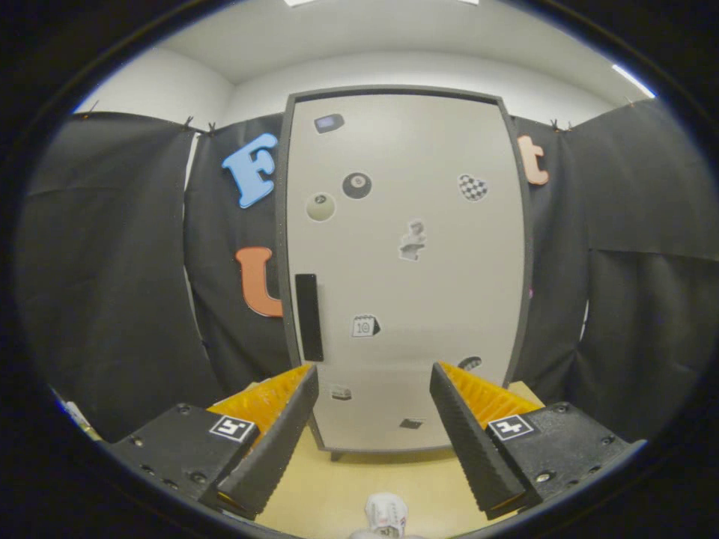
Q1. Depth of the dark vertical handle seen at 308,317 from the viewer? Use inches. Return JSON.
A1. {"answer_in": 13.4}

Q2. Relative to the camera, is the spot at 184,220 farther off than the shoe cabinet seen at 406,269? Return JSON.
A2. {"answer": true}

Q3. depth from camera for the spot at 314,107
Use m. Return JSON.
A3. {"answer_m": 0.317}

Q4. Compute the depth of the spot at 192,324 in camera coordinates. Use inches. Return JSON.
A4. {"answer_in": 36.0}

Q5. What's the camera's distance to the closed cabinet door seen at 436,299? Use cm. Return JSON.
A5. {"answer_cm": 33.4}

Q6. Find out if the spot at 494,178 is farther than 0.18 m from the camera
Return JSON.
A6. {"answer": true}

